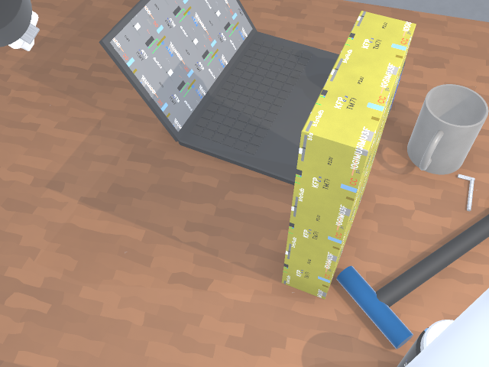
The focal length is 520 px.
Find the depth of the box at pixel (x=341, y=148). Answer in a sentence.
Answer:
It's about 17.7 inches away.
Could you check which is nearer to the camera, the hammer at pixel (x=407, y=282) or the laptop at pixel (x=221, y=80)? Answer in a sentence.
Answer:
That's the hammer.
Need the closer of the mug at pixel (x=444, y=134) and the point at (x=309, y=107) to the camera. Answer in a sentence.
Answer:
It looks like the mug at pixel (x=444, y=134) is nearer.
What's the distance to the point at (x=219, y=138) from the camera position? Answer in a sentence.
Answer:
It's 32.3 inches away.
